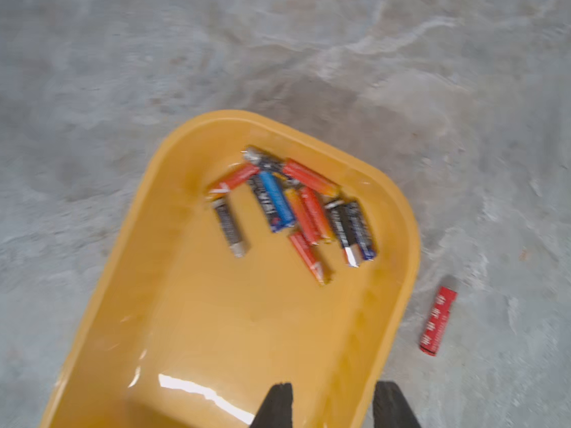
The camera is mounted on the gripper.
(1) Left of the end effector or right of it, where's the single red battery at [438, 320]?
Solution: For the single red battery at [438, 320], it's right.
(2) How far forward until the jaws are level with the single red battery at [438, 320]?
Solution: About 5.1 inches along the axis.
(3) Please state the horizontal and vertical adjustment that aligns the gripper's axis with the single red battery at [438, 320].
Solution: Move the gripper 3.1 inches to the right and 3.9 inches down.
